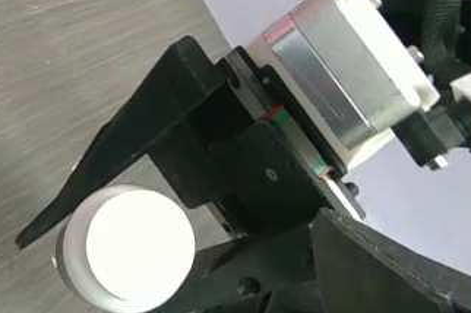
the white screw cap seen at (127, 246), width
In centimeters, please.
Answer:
4.5 centimeters
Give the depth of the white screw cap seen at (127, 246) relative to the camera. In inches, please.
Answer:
The white screw cap seen at (127, 246) sits about 7.9 inches away.
